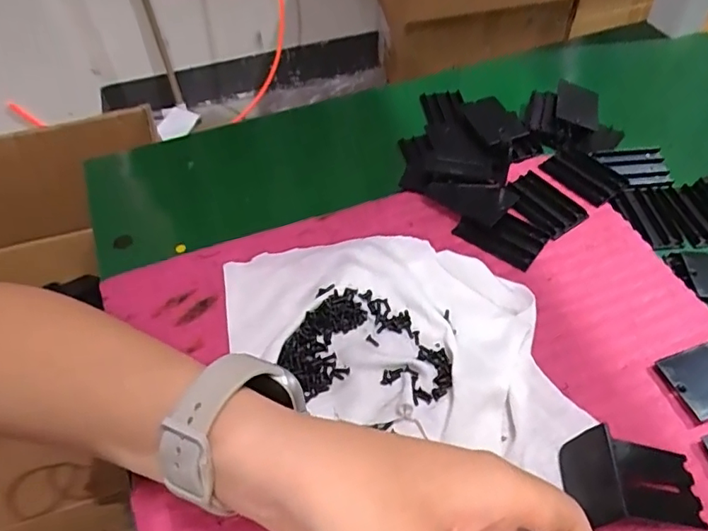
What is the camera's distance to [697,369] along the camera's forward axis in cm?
27.8

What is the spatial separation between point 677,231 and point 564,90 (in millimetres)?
147

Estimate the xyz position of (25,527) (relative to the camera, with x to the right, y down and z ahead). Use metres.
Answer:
(-0.443, 0.355, 0.771)

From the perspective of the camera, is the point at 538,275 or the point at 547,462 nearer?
the point at 547,462

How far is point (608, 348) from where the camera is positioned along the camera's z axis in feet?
0.98

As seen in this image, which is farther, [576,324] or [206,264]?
[206,264]

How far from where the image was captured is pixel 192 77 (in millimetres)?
1449

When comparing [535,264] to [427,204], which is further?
[427,204]

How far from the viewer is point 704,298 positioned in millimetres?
314

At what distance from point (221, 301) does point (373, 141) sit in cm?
32.4

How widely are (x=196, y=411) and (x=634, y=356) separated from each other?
23.0 cm

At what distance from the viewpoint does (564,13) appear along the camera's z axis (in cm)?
134.8

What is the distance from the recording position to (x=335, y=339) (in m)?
0.30

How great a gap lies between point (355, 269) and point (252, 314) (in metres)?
0.07

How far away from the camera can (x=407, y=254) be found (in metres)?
0.33

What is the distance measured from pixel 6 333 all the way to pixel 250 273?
0.13 m

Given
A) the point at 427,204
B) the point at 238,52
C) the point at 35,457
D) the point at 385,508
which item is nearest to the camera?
the point at 385,508

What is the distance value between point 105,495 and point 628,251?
75.3 cm

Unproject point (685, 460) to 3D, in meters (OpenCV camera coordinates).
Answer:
(0.159, 0.094, 0.255)

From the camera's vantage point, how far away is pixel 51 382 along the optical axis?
0.835ft

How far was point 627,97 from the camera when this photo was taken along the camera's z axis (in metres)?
0.54

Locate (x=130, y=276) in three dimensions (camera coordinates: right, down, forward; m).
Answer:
(-0.139, 0.007, 0.346)

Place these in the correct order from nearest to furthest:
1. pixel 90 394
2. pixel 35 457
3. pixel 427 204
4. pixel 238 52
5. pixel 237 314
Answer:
pixel 90 394, pixel 237 314, pixel 427 204, pixel 35 457, pixel 238 52
